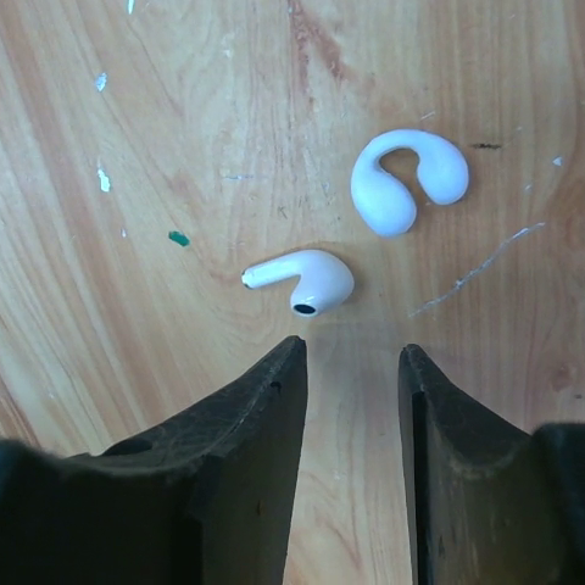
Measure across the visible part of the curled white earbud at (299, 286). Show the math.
Real size ≈ 1.8 cm
Endpoints: (288, 253), (310, 316)
Size in pixels = √((310 − 288)² + (316 − 253)²) = 67 px
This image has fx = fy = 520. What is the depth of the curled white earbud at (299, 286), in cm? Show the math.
Depth = focal length × real size / size in pixels = 520 × 1.8 / 67 = 14.0 cm
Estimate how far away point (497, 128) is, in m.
0.122
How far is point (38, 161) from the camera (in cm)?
14.4
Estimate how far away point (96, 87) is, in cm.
13.2
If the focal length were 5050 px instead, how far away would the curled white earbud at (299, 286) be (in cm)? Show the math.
Depth = focal length × real size / size in pixels = 5050 × 1.8 / 67 = 135.7 cm
